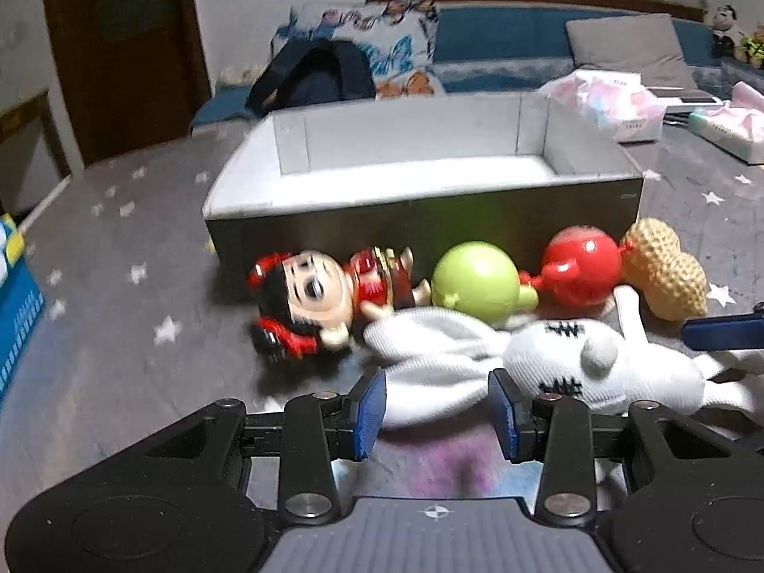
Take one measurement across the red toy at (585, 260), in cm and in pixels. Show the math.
Physical size ≈ 5.0 cm
Edge pixels: (561, 304), (602, 231)
Size in the image = √((602 - 561)² + (304 - 231)²) = 84 px
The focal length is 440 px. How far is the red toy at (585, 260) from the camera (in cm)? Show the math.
Distance = focal length · physical size / size in the image = 440 · 5.0 / 84 = 26.2 cm
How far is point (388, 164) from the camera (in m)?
0.43
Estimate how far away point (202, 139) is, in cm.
57.8
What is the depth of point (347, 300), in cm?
22.7
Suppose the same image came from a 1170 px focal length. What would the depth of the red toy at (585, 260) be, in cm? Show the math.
Distance = focal length · physical size / size in the image = 1170 · 5.0 / 84 = 69.6 cm
